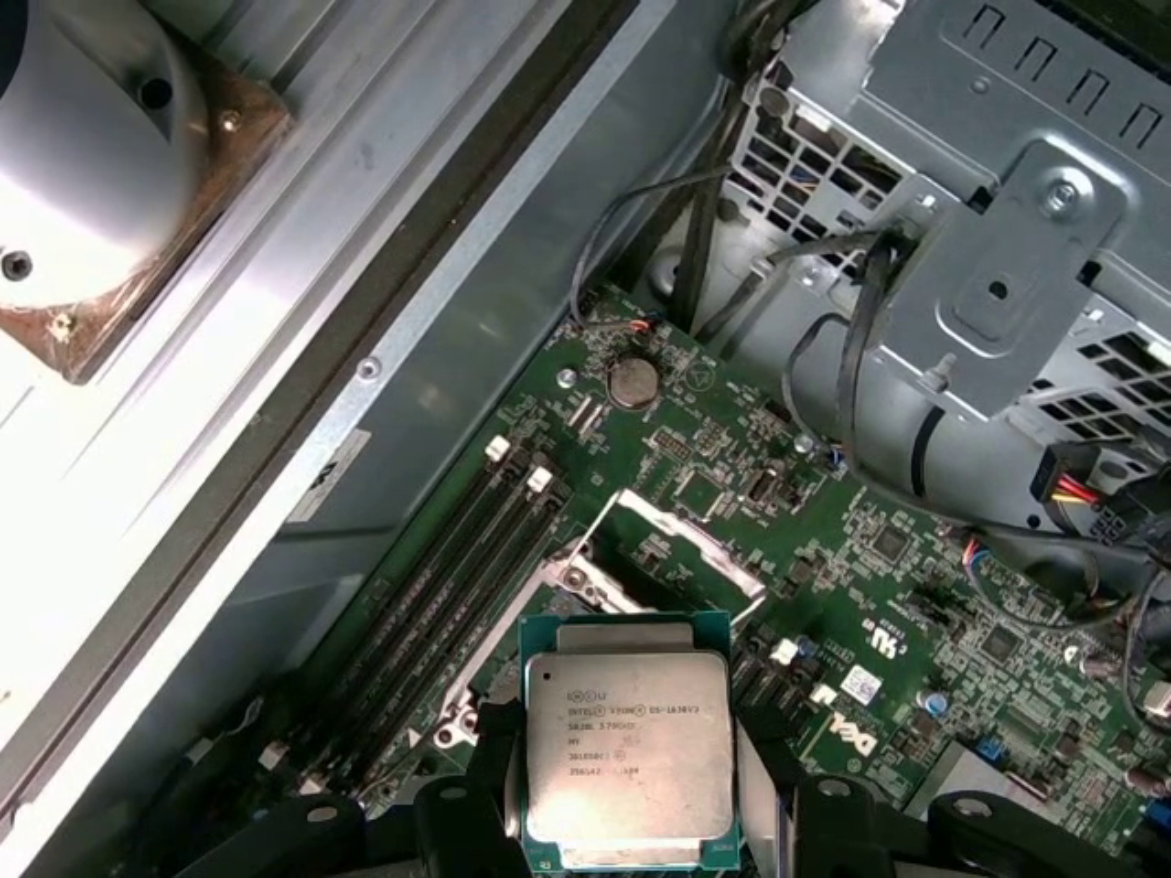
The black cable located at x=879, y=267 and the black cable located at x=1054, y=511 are 126 mm apart.
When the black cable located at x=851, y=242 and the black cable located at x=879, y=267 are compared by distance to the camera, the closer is the black cable located at x=879, y=267.
